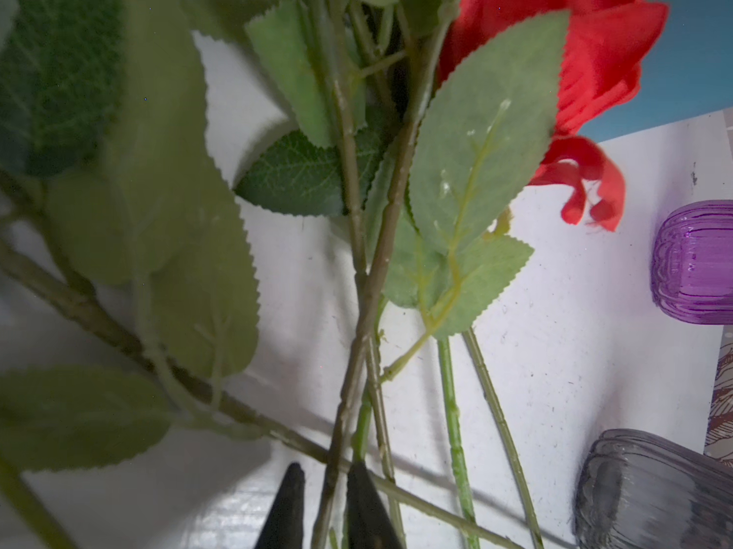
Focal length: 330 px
the purple-blue vase at (699, 261) forward separation from fingertips along the gripper's axis = 8 in
distance camera to the close leaf at (35, 118) = 2 in
tool tip to the mid stem at (505, 432) = 5 in
left-right and up-down from the gripper's centerline to the close leaf at (35, 118) = 2 in left; 3 in up
gripper lateral delta to the purple-blue vase at (699, 261) = 13 in right
